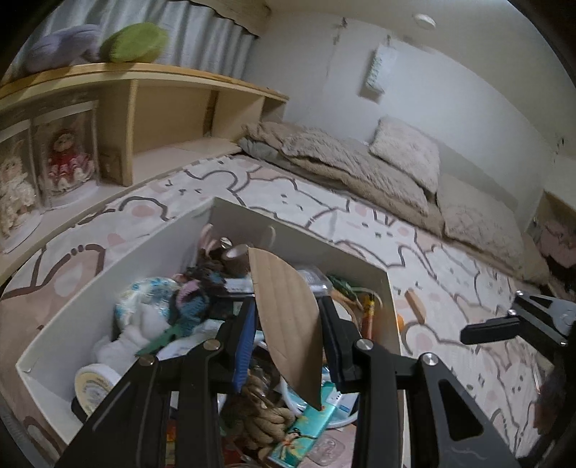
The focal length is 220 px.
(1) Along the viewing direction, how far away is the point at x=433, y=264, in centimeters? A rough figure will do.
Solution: 57 cm.
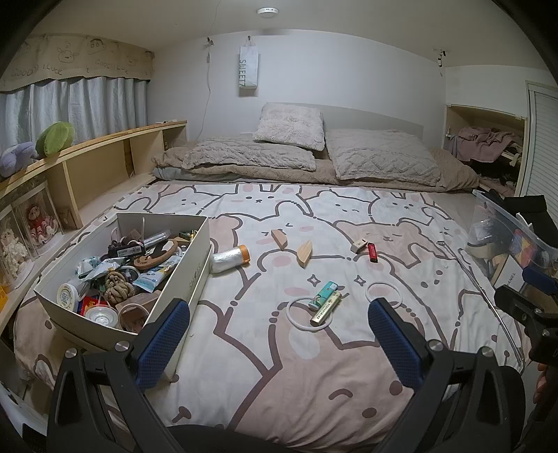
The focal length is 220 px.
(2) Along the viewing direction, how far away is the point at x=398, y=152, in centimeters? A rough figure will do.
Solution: 98 cm.
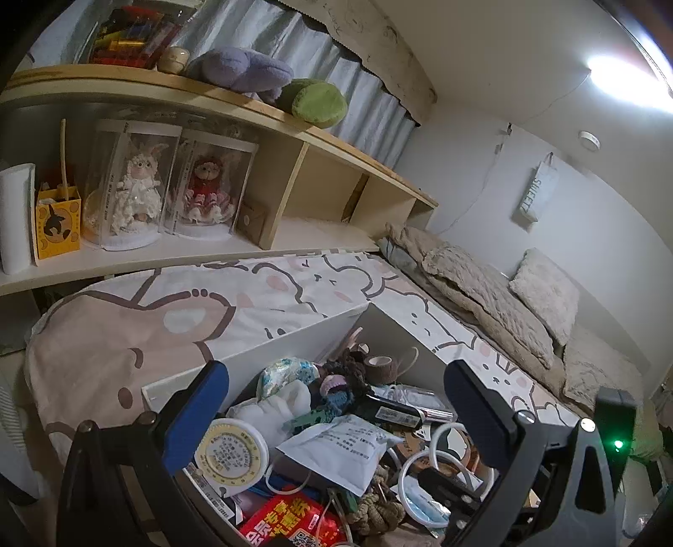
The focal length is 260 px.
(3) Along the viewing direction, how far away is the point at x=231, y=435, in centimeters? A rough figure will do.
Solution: 14 cm.
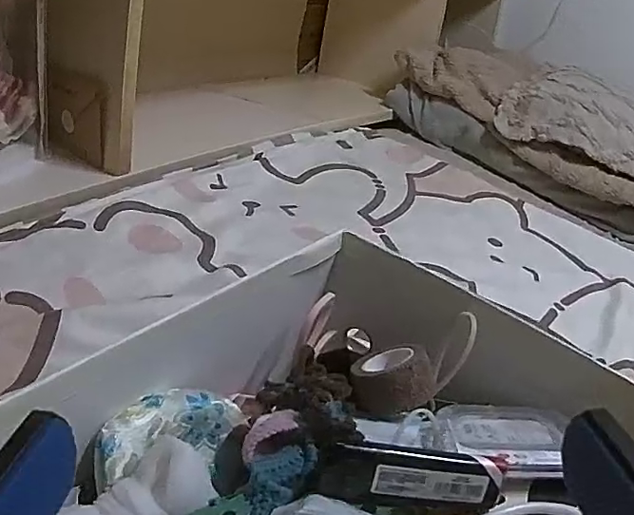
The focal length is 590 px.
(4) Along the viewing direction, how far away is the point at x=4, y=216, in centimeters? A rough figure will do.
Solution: 44 cm.
